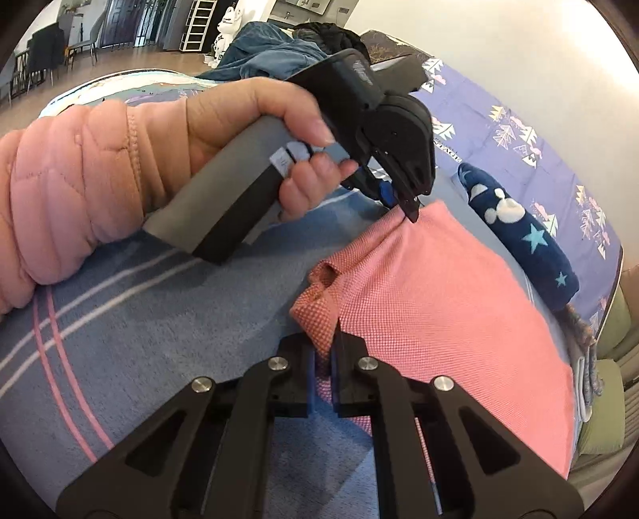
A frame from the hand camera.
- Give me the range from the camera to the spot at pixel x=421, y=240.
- about 198 millimeters
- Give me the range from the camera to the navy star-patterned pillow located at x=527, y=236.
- about 329 millimeters
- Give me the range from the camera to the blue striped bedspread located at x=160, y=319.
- about 94 millimeters
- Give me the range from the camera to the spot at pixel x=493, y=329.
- about 164 millimeters
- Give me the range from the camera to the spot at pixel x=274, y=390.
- about 67 millimeters
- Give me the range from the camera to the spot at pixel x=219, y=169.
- about 91 millimeters
